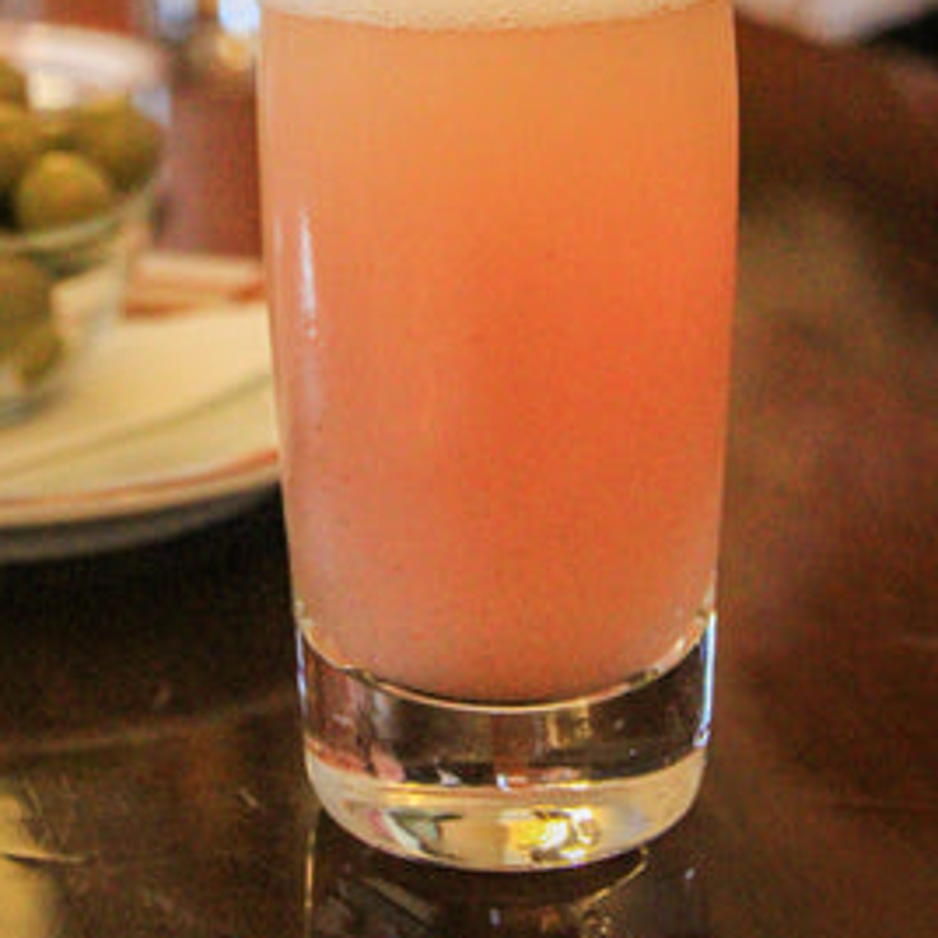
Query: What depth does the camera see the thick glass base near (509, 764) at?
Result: The depth is 41.6 centimetres.
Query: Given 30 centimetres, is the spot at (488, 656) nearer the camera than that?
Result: No
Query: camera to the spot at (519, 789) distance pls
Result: About 41.3 centimetres.
